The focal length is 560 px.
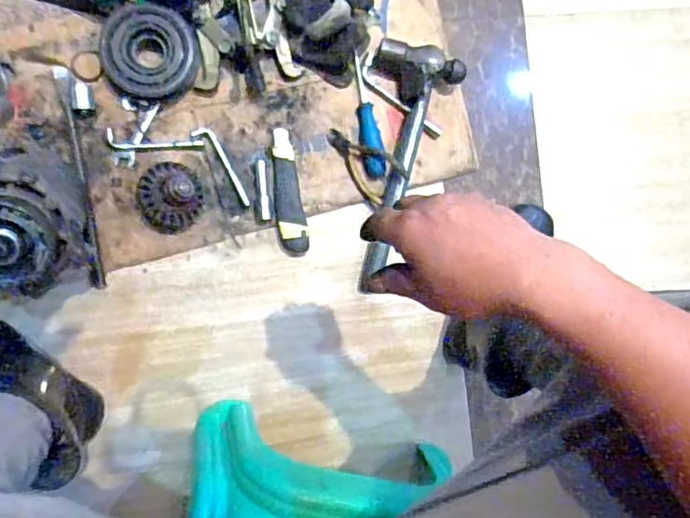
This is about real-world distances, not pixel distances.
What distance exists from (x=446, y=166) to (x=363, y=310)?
23.1 centimetres

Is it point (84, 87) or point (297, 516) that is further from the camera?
point (84, 87)

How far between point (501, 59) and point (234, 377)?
572mm

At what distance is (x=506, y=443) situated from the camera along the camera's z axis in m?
0.427

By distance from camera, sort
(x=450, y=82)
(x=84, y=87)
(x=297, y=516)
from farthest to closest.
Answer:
(x=450, y=82)
(x=84, y=87)
(x=297, y=516)

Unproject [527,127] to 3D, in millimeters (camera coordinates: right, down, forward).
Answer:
(259, -187, 795)

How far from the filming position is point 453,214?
34.3 centimetres

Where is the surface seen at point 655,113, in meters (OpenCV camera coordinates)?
(0.512, -0.240, 0.922)

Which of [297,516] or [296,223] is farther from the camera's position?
[296,223]

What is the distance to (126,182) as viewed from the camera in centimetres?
70.7

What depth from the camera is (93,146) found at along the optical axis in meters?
0.697

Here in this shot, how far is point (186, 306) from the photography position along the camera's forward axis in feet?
2.383

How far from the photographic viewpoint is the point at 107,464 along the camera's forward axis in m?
0.713

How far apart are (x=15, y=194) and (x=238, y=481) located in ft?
1.198

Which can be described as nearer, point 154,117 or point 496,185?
point 154,117

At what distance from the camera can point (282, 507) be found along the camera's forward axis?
0.579m

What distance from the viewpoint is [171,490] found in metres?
0.725

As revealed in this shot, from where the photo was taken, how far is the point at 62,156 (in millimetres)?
685

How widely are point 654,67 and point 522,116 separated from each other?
28.1cm

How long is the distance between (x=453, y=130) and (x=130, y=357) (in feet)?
1.733

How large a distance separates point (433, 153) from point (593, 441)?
474mm

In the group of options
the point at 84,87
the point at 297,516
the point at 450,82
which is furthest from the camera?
the point at 450,82

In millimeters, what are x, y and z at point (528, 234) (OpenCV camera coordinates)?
(109, -15, 332)
